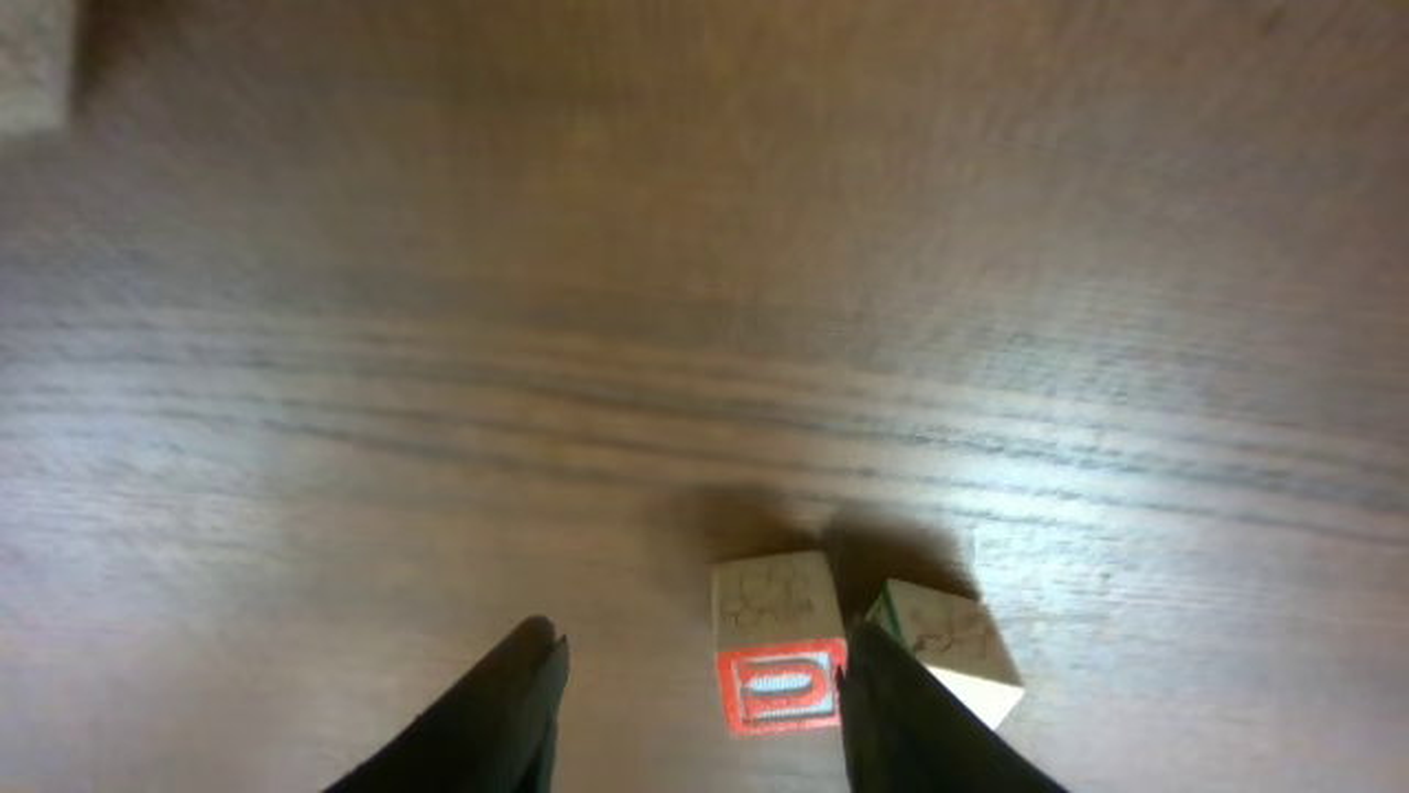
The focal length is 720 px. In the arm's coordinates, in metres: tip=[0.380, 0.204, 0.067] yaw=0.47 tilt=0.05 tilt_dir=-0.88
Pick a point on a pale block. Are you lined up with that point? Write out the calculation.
Pale block: pixel (941, 624)
Where the gripper would land: (696, 393)
Offset right in the image ≈ 0.061 m
Offset up in the image ≈ -0.058 m
Image right, in the arm's axes = (cos(yaw), sin(yaw)) = (cos(0.47), sin(0.47)) = (0.892, 0.453)
Image up, in the arm's axes = (-sin(yaw), cos(yaw)) = (-0.453, 0.892)
Move = offset right * image right + offset up * image up = 0.061 * (0.892, 0.453) + (-0.058) * (-0.453, 0.892) = (0.081, -0.024) m
Target = tip + move = (0.380, 0.204) + (0.081, -0.024) = (0.461, 0.180) m
Length of the move = sqrt(0.081^2 + (-0.024)^2) = 0.084 m
Lined up (within 0.02 m)? 0.084 >= 0.02, so no
